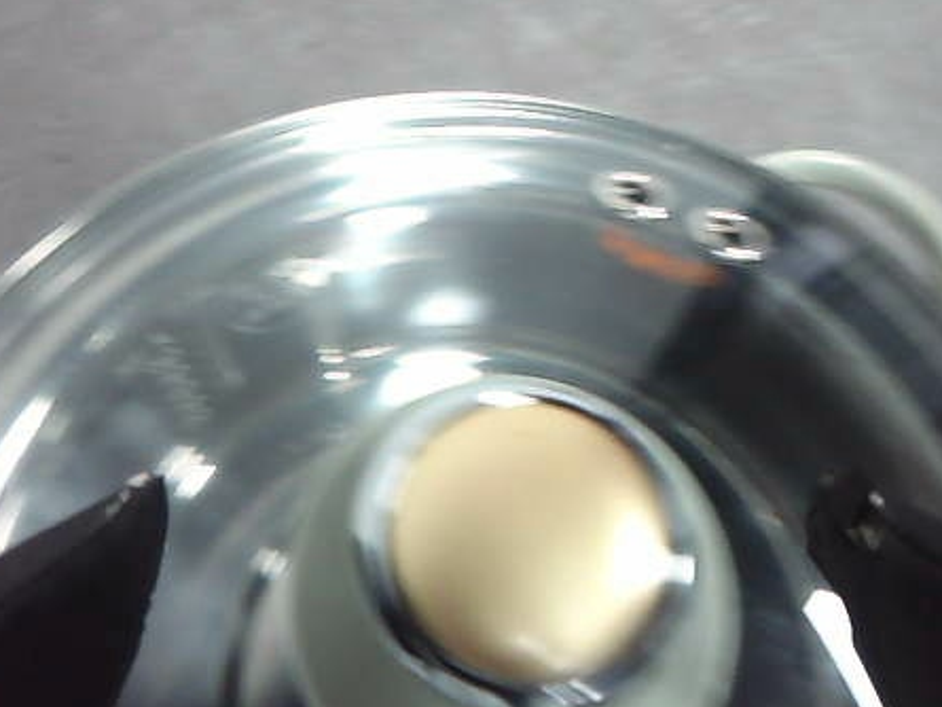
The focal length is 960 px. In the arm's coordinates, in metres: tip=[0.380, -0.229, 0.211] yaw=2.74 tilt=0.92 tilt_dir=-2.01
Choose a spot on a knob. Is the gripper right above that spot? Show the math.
Knob: pixel (534, 542)
Going straight down, the gripper lands at: (492, 512)
Gap right in the image ≈ 0.005 m
Gap up in the image ≈ -0.004 m
Image right, in the arm's axes = (cos(yaw), sin(yaw)) = (cos(2.74), sin(2.74)) = (-0.920, 0.391)
Image up, in the arm's axes = (-sin(yaw), cos(yaw)) = (-0.391, -0.920)
Move = gap right · image right + gap up · image up = 0.005 · (-0.920, 0.391) + (-0.004) · (-0.391, -0.920) = (-0.003, 0.006) m
Goal = tip + move = (0.380, -0.229) + (-0.003, 0.006) = (0.377, -0.223) m
Length of the move = √((-0.003)² + 0.006²) = 0.007 m
Lined up (within 0.02 m)? 0.007 < 0.02, so yes
